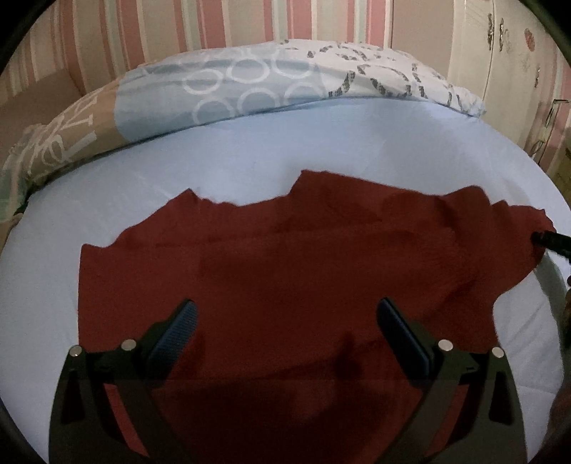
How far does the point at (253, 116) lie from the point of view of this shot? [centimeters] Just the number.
41.8
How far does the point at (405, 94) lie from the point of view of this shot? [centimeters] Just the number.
43.5
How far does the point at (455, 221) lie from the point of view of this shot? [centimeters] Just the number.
19.9
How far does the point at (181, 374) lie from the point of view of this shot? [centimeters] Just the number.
11.9
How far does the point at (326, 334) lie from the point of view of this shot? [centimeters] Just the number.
14.2
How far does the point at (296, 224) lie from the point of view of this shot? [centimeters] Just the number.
20.8
